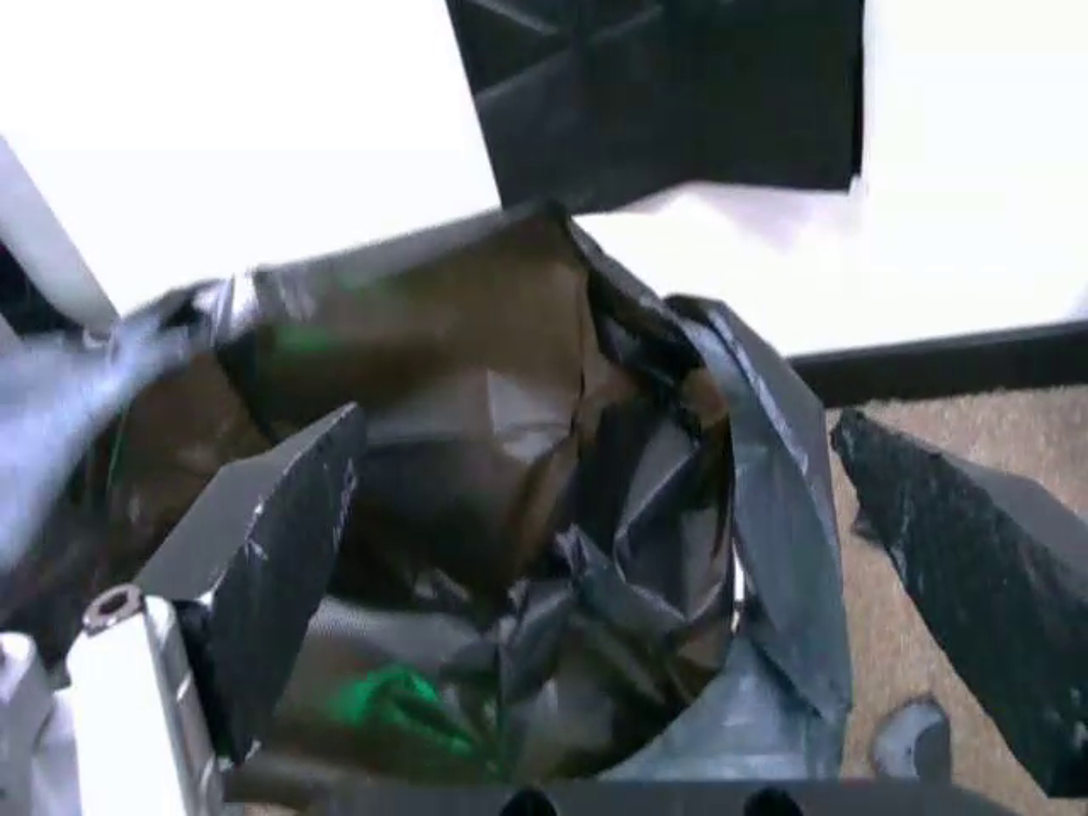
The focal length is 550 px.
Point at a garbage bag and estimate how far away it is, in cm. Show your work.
Location: (614, 101)
Opposite edges: (476, 105), (861, 105)
Apparent span = 861 - 476 = 385 px
True span ~ 29.2 cm
Depth = focal length * true span / apparent span = 550 * 29.2 / 385 = 41.7 cm
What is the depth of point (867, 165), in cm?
46.2
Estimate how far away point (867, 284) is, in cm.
51.2
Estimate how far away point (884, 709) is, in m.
0.395
